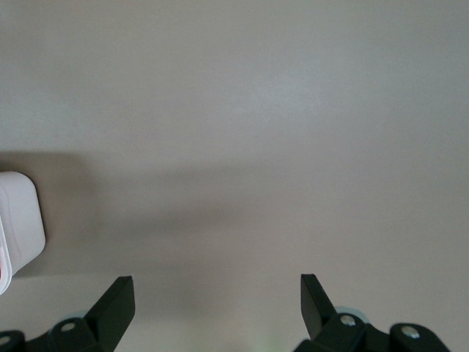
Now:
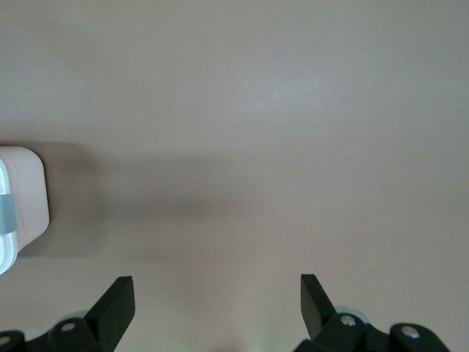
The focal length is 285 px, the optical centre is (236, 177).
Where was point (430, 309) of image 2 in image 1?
[434, 301]
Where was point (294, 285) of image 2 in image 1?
[295, 286]
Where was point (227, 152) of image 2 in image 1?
[211, 158]
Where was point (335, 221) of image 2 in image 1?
[327, 218]
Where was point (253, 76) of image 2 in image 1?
[229, 82]
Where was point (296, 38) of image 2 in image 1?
[268, 40]
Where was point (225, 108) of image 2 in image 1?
[205, 115]
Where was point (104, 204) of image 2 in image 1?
[97, 220]
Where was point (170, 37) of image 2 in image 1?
[145, 51]
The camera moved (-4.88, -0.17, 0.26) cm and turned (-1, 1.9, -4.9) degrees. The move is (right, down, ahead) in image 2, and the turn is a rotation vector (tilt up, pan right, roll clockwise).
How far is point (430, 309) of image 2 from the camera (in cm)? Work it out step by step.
Match in image 1: (434, 301)
Lens distortion: small
Without the rotation = (434, 301) rotated by (1, -1.9, 4.9) degrees = (408, 308)
Shift in x = 408 - 430 = -22 px
Pixels from centre = 408 - 236 = 172 px
Depth = (focal length × move right - pixels from centre × move ahead) / shift = (285 × (-4.88) - 172 × 0.26) / (-22) = (-1390.8 - 44.72) / (-22) = -1435.52 / (-22) = 65.3 cm
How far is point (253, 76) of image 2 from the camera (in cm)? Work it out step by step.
Match in image 1: (229, 82)
Lens distortion: small
Without the rotation = (229, 82) rotated by (1, -1.9, 4.9) degrees = (228, 76)
Shift in x = 228 - 253 = -25 px
Pixels from centre = 228 - 236 = -8 px
Depth = (focal length × move right - pixels from centre × move ahead) / shift = (285 × (-4.88) - (-8) × 0.26) / (-25) = (-1390.8 - (-2.08)) / (-25) = -1388.72 / (-25) = 55.5 cm
